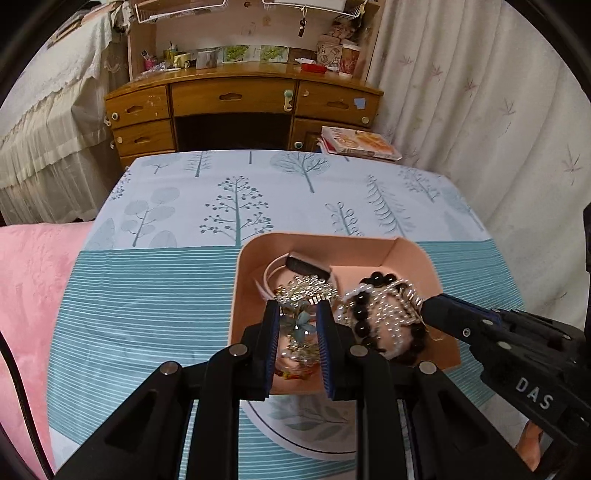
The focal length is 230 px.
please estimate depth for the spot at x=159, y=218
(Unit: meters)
0.245 meters
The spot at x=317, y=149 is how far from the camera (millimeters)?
893 millimeters
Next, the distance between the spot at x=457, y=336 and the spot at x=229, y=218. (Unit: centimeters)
24.8 centimeters
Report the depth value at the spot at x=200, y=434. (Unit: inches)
1.6 inches
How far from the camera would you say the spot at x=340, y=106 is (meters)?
0.755 meters
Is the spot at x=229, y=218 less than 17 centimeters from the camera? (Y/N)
N
